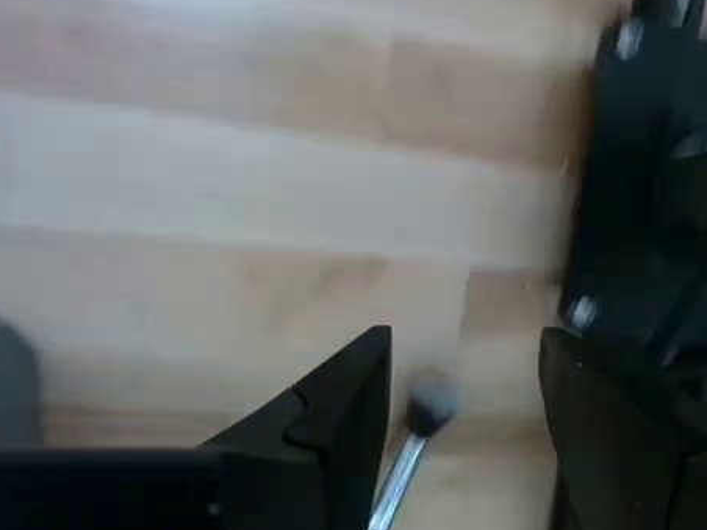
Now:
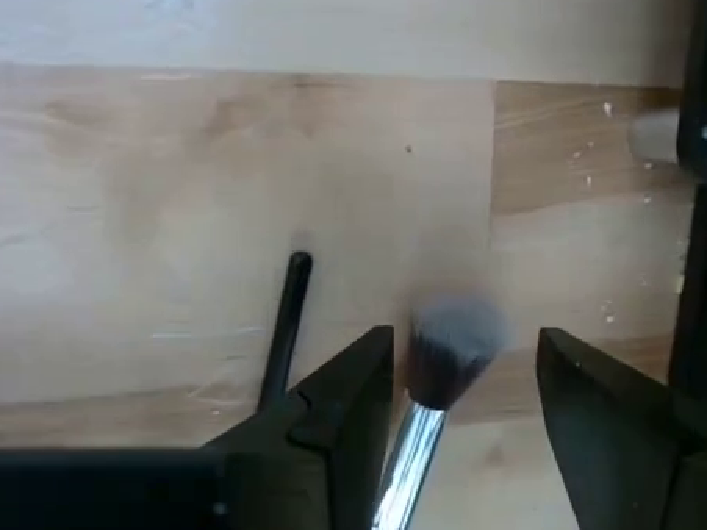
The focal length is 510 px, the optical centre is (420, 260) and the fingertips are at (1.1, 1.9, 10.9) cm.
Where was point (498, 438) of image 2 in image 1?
[454, 471]
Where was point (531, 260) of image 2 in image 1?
[481, 363]
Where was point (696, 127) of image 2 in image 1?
[564, 306]
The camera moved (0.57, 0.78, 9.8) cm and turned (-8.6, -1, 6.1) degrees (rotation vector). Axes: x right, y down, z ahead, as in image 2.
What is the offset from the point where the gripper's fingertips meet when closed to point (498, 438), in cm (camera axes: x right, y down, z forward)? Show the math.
Same point in image 1: (454, 471)
Lens distortion: small
Corrected for the turn = (454, 471) rotated by (8.6, 1, -6.1) degrees = (478, 381)
Parallax in y = 381 - 438 = -57 px
Pixels from centre = 381 - 260 = 121 px
Depth = (focal length × move down - pixels from centre × move ahead) / parallax = (510 × 0.78 - 121 × 9.8) / (-57) = (397.8 - 1185.8) / (-57) = -788 / (-57) = 13.8 cm
Right of the camera = (x - centre x) × depth / focal length = (498 - 420) × 13.8 / 510 = 2.1 cm
Down from the camera = (y - centre y) × depth / focal length = (438 - 260) × 13.8 / 510 = 4.8 cm
From the fingertips = (right, down, depth) - fingertips = (2.1, 4.8, 13.8) - (1.1, 1.9, 10.9) = (1.0, 2.9, 2.9) cm
Would the fingertips close on that exact spot? no
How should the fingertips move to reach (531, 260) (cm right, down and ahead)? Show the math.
Same point in image 1: (481, 363)
Lens distortion: small
Corrected for the turn = (481, 363) rotated by (8.6, 1, -6.1) degrees = (495, 278)
Parallax in x = 495 - 531 = -36 px
Pixels from centre = 495 - 420 = 75 px
Depth = (focal length × move right - pixels from centre × move ahead) / parallax = (510 × 0.57 - 75 × 9.8) / (-36) = (290.7 - 735) / (-36) = -444.3 / (-36) = 12.3 cm
Right of the camera = (x - centre x) × depth / focal length = (531 - 420) × 12.3 / 510 = 2.7 cm
Down from the camera = (y - centre y) × depth / focal length = (260 - 260) × 12.3 / 510 = 0.0 cm
From the fingertips = (right, down, depth) - fingertips = (2.7, 0.0, 12.3) - (1.1, 1.9, 10.9) = (1.6, -1.9, 1.4) cm
Would the fingertips close on that exact spot? no
